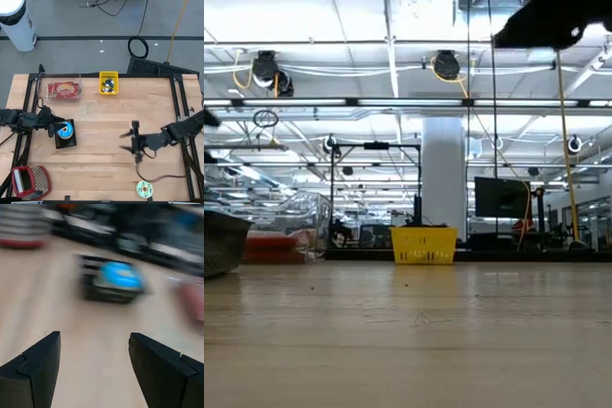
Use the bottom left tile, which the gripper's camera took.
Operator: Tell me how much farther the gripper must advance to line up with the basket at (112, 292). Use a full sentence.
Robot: Moving straight along its axis, the tool tip reaches the level of the basket at (112, 292) after 27.3 cm.
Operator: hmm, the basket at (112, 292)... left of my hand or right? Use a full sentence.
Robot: In this image, the basket at (112, 292) sits on the gripper's right.
